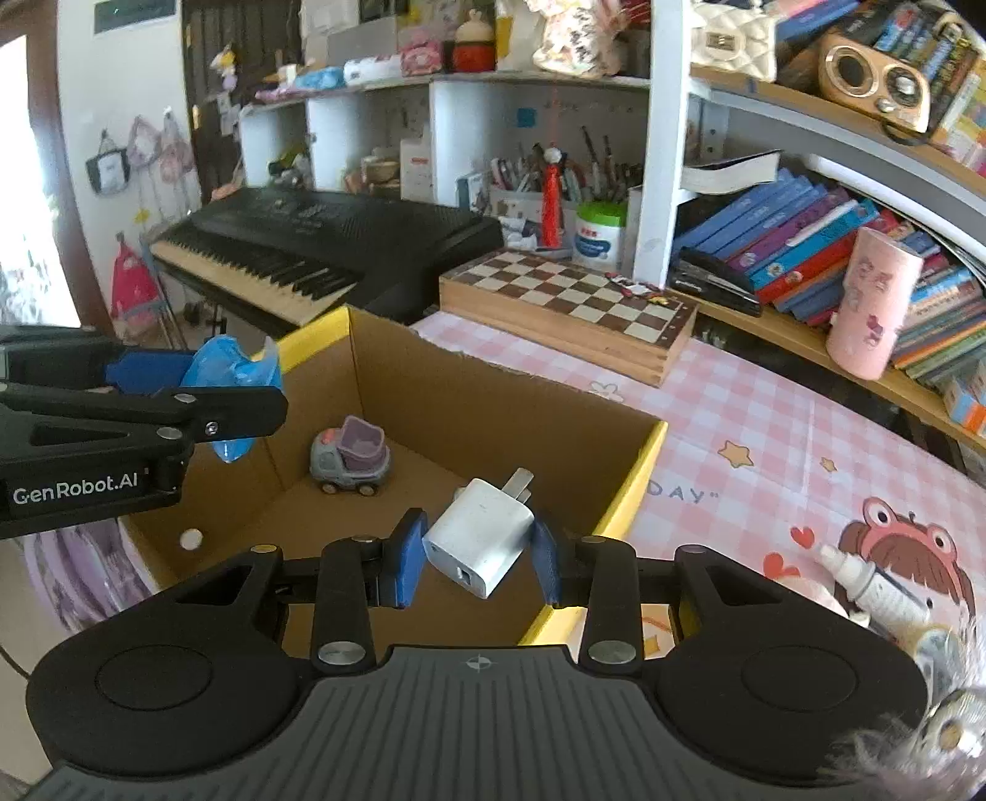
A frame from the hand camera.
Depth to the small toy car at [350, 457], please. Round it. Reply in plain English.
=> Depth: 31 cm.
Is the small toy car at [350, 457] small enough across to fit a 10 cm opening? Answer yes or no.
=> yes
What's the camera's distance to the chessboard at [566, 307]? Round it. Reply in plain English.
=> Looks like 47 cm.
